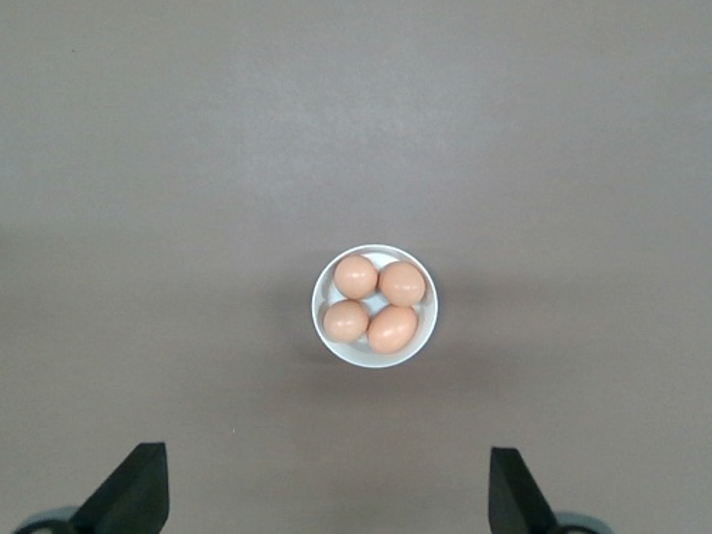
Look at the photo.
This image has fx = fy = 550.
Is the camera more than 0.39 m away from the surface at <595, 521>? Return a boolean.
True
